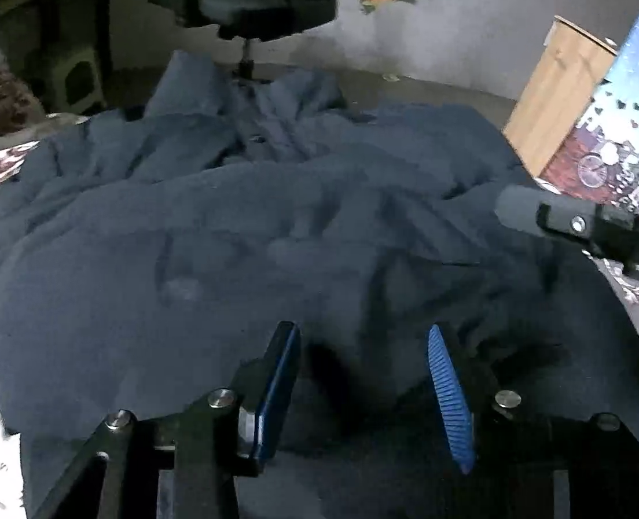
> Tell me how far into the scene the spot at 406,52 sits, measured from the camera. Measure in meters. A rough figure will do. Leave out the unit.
1.64
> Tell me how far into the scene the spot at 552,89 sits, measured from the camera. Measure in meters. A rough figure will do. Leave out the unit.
1.02
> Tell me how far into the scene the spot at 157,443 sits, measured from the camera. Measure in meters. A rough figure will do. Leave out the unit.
0.07
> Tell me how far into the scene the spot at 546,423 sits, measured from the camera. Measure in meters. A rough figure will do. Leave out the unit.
0.06
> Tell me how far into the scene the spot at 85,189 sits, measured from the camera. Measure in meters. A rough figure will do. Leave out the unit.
0.25
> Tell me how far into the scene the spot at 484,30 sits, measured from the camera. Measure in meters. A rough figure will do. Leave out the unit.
1.56
